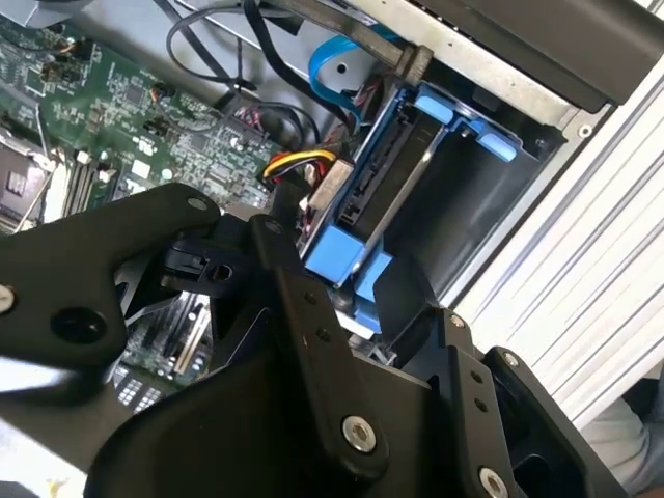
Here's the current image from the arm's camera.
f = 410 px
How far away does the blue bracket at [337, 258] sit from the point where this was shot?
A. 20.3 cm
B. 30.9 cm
A

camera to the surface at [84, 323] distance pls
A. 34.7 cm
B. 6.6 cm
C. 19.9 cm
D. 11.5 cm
B

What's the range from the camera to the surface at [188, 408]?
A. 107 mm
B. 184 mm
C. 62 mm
C

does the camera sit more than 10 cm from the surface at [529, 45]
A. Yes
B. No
A

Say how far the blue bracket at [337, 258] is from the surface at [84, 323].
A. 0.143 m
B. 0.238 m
A

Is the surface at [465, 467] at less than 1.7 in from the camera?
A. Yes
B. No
B

